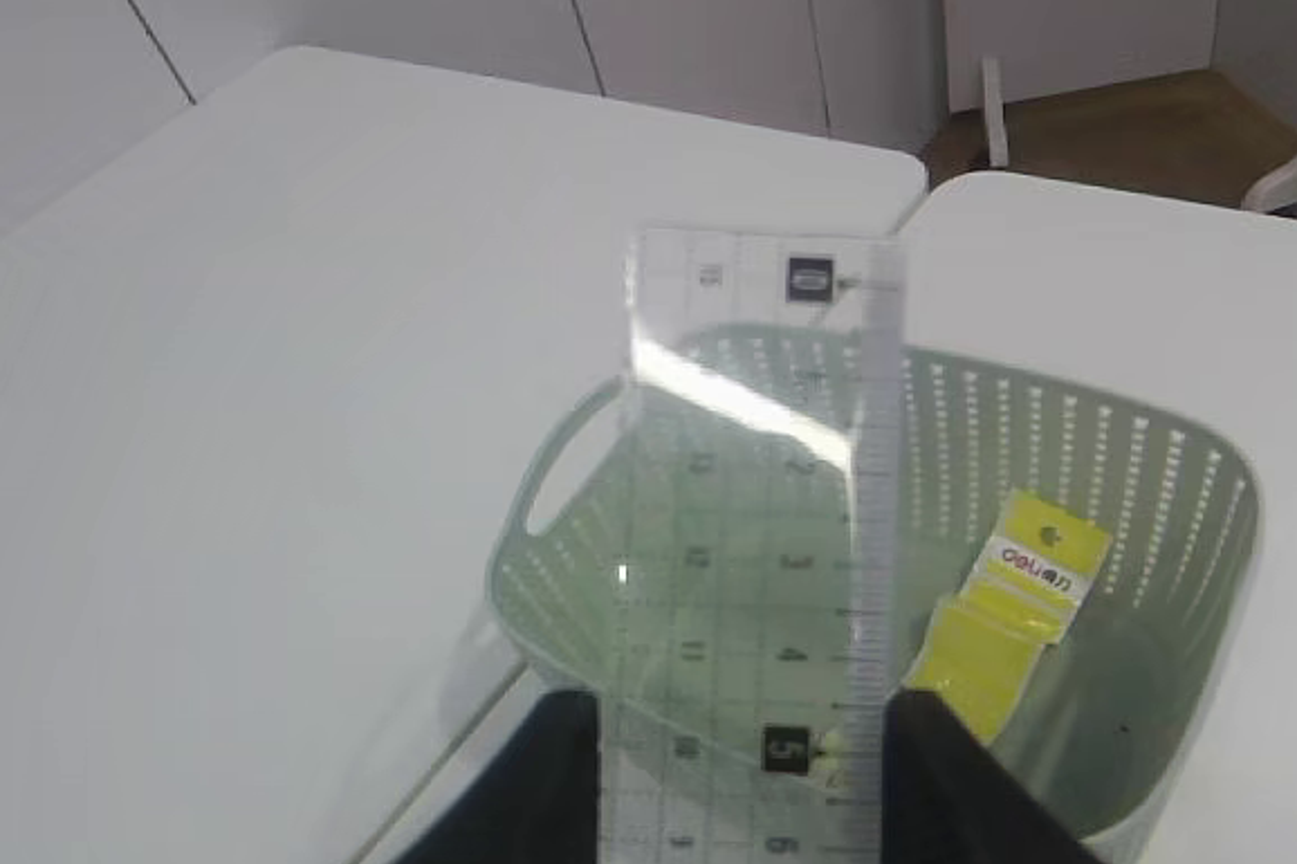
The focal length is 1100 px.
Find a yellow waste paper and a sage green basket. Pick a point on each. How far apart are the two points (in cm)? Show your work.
Yellow waste paper: pixel (1013, 620), depth ≈ 38.3 cm
Sage green basket: pixel (1120, 497), depth ≈ 36.0 cm
Difference across the image ≈ 5.2 cm
Depth difference = 38.3 - 36.0 = 2.3 cm
Straight-line distance = √(difference across the image² + depth difference²) = √(5.2² + 2.3²) = 5.7 cm
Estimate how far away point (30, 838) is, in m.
0.430
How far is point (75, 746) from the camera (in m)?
0.456
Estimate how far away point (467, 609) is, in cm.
46.0
